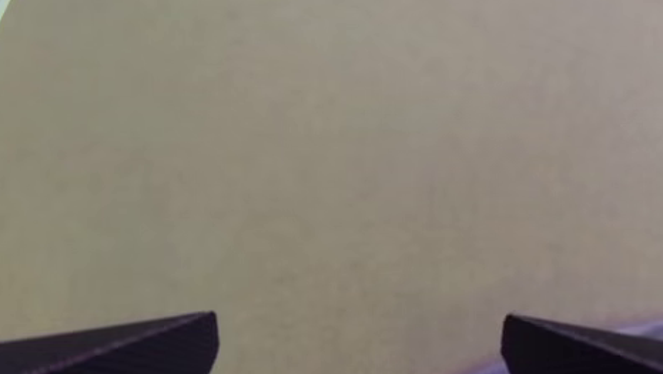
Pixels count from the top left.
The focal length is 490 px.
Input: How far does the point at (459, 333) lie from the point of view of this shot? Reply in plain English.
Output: Looks like 29.0 cm.
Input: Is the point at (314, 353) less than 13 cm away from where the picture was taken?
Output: No
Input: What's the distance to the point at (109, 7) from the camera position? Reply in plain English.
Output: 31.0 cm from the camera.
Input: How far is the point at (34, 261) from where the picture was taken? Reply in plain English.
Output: It's about 26.7 cm away.
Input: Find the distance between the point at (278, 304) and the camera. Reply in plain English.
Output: Approximately 28.1 cm.
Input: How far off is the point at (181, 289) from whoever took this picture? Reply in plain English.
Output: The point at (181, 289) sits about 27.6 cm away.
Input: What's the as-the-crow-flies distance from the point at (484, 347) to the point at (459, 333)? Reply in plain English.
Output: They're about 2.0 cm apart.
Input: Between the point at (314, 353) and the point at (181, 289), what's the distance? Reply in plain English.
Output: Looks like 8.7 cm.
